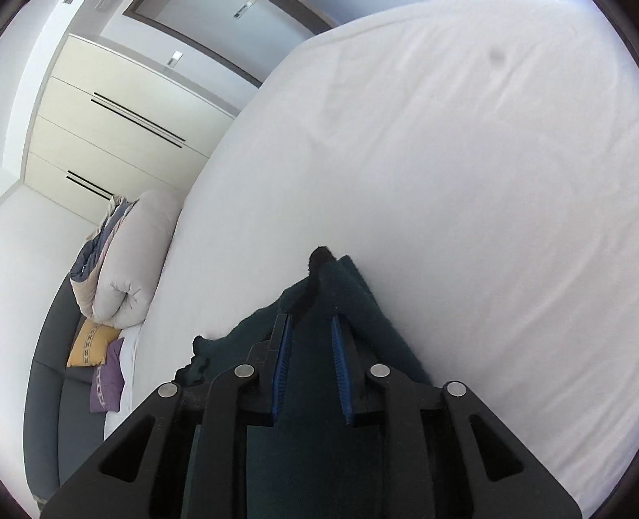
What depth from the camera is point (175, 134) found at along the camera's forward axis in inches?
52.57

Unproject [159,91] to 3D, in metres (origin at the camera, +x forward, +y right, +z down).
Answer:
(1.110, -1.008, -1.078)

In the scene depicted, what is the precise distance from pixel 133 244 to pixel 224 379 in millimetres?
931

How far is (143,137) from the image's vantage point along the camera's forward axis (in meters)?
1.244

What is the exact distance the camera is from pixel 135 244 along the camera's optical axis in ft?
2.442

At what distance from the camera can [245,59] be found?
5.655 feet

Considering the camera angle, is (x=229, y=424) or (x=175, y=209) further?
(x=175, y=209)

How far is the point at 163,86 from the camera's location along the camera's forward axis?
3.620 ft

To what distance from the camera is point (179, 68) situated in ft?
4.125

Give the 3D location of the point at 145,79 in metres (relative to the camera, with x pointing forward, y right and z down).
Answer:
(1.019, -1.092, -1.152)

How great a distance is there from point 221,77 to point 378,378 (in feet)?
7.030

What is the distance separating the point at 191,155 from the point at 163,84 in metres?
0.563

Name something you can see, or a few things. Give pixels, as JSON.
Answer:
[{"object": "garment", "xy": [313, 345]}]

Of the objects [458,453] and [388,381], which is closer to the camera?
[458,453]

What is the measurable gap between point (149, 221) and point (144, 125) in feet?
3.112

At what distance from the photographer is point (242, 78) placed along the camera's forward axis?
1.583 metres

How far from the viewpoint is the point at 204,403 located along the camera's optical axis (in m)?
0.064

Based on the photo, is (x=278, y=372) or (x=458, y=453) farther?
(x=278, y=372)
